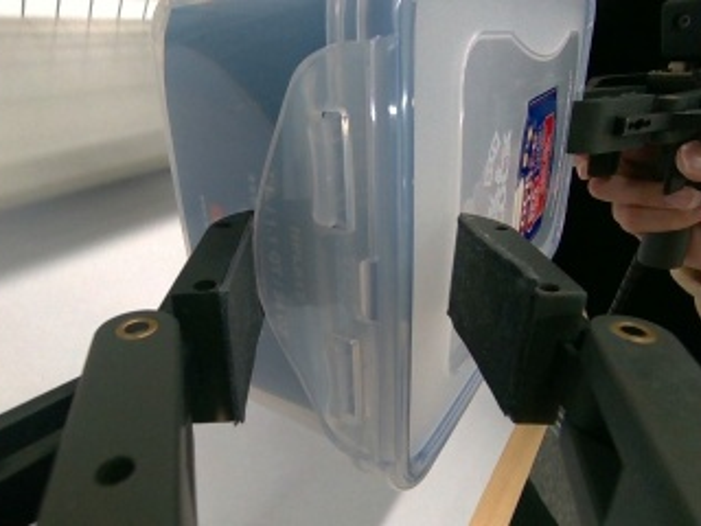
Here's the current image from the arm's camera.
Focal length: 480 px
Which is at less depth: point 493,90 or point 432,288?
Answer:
Point 432,288.
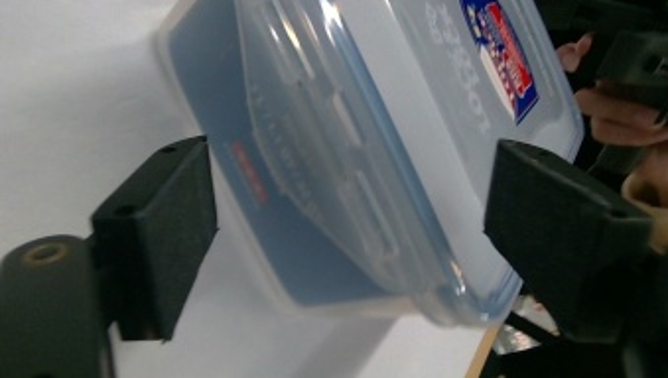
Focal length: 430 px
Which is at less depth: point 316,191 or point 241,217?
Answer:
Point 316,191.
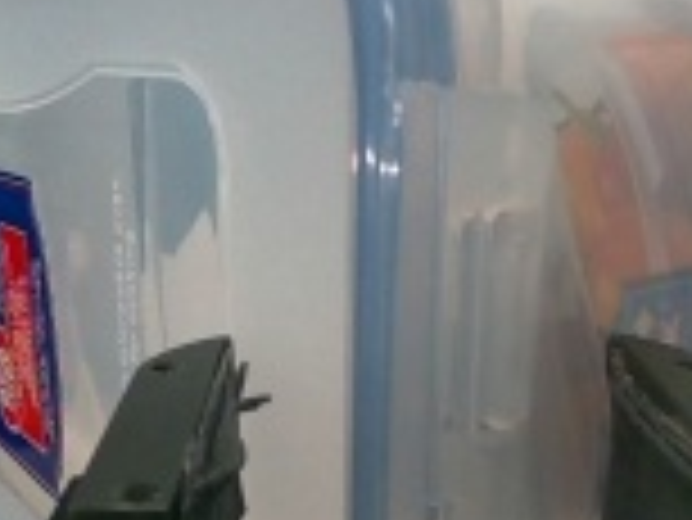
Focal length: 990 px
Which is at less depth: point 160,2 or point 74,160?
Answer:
Point 160,2.
